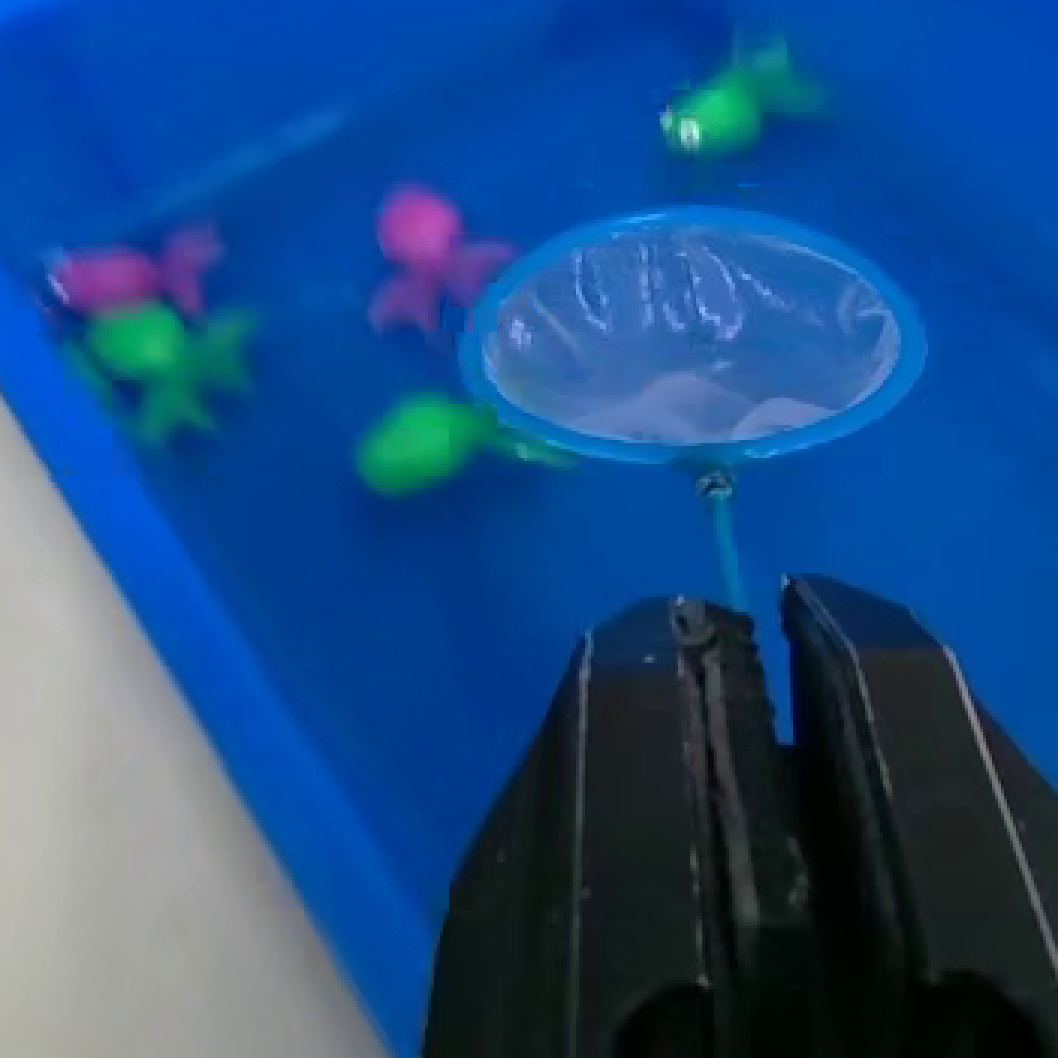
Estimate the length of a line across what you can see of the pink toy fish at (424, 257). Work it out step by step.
Real size ≈ 2.9 cm
Endpoints: (374, 323), (457, 215)
Apparent size = sqrt((457 - 374)^2 + (323 - 215)^2) = 136 px
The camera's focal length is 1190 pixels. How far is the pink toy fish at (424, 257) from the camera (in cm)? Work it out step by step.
Distance = focal length * real size / apparent size = 1190 * 2.9 / 136 = 25.4 cm
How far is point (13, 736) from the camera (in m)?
0.205
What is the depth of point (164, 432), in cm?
22.7
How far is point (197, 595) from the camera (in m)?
0.152
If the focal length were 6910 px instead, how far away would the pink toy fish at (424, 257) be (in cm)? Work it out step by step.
Distance = focal length * real size / apparent size = 6910 * 2.9 / 136 = 147.3 cm
